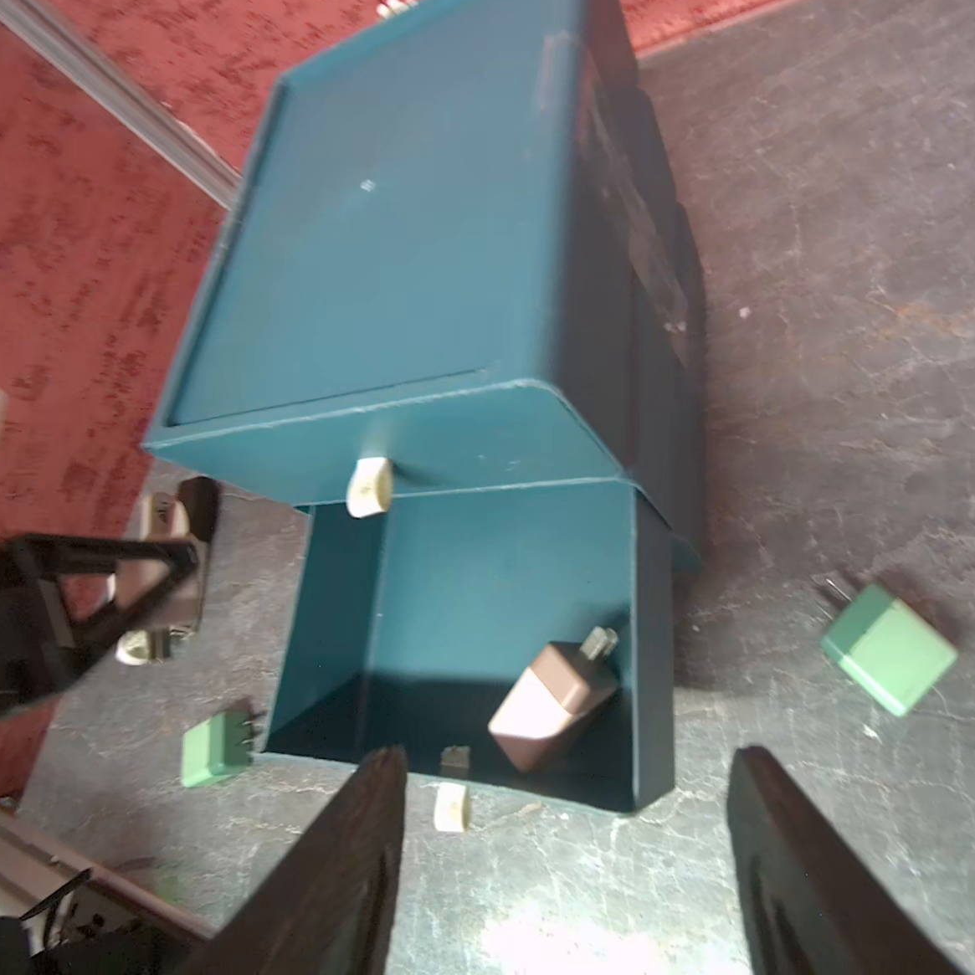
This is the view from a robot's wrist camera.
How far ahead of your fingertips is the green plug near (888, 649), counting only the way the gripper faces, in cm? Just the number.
13.9

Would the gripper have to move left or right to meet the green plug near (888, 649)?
right

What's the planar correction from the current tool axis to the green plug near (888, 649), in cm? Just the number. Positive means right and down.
15.4, 10.3

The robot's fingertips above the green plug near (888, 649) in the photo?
no

